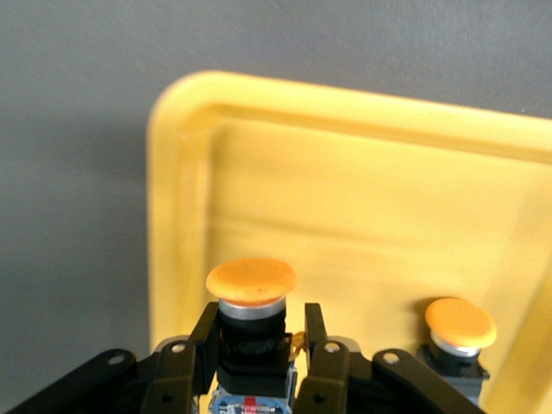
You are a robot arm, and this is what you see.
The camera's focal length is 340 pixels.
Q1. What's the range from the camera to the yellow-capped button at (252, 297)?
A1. 12.7cm

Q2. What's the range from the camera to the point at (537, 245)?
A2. 20.6cm

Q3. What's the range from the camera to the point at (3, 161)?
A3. 22.8cm

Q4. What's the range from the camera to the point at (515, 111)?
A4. 18.4cm

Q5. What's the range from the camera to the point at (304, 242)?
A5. 22.2cm

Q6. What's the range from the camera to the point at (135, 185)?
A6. 22.4cm

